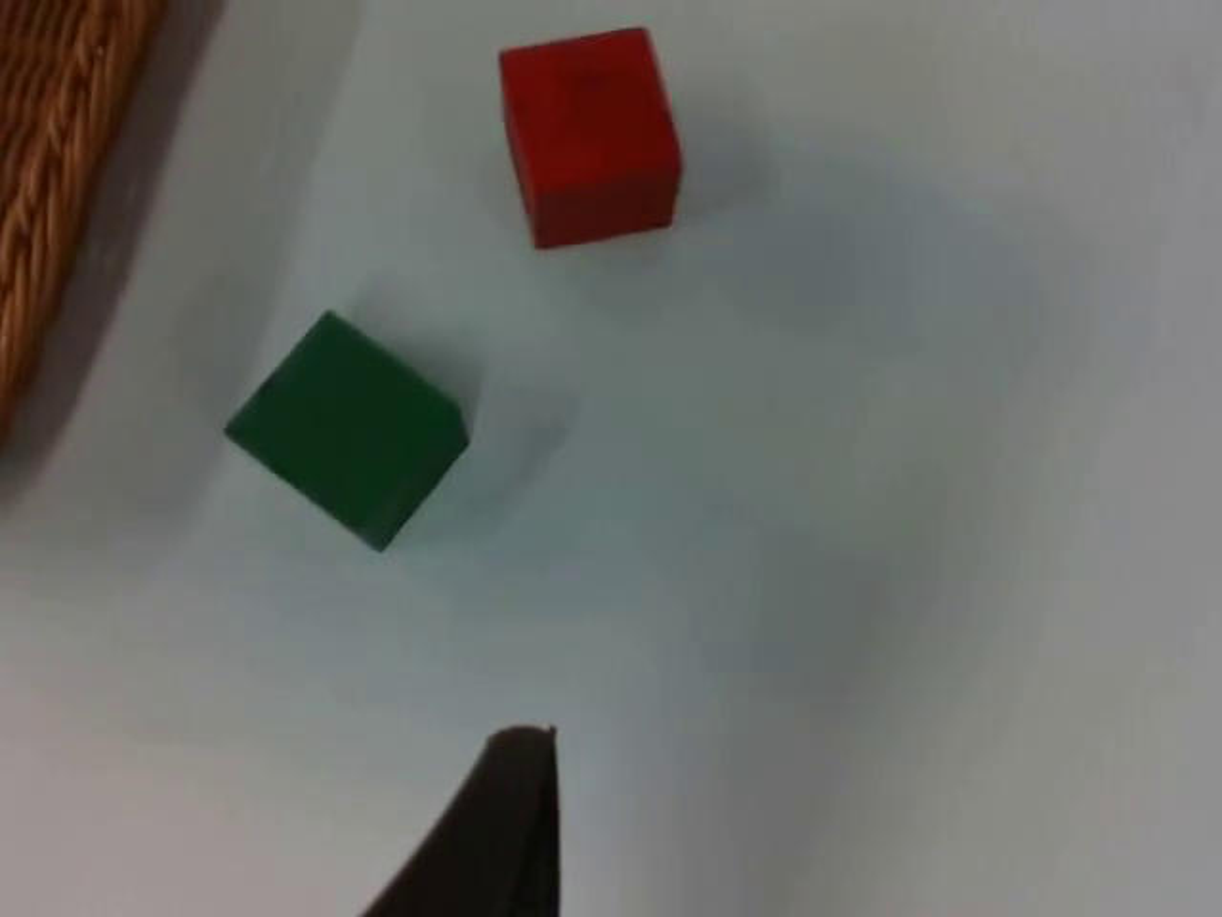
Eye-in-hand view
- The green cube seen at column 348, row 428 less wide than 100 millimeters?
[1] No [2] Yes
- 2
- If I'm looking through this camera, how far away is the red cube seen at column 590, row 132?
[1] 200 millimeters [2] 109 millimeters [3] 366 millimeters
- 3
